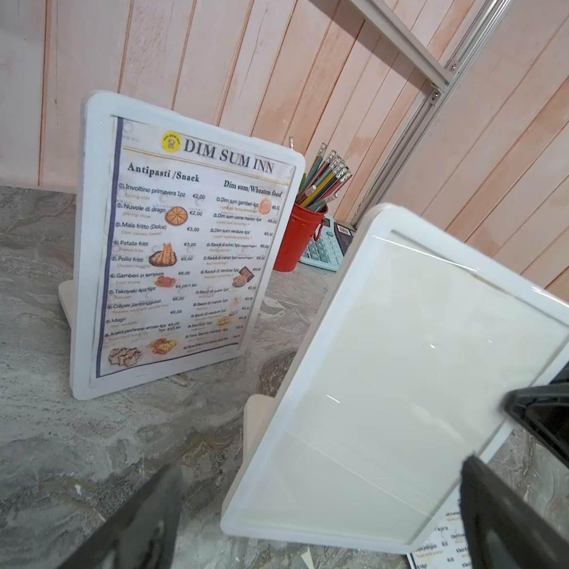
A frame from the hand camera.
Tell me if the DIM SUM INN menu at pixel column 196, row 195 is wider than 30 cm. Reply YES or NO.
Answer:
NO.
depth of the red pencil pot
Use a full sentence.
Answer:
In camera coordinates, the red pencil pot has a depth of 49.2 cm.
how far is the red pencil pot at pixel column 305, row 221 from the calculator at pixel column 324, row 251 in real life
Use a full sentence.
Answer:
From the calculator at pixel column 324, row 251 to the red pencil pot at pixel column 305, row 221 it is 14.6 cm.
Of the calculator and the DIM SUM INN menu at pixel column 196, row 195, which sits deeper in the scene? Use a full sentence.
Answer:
From the camera's viewpoint, the farther of the calculator and the DIM SUM INN menu at pixel column 196, row 195 is the calculator.
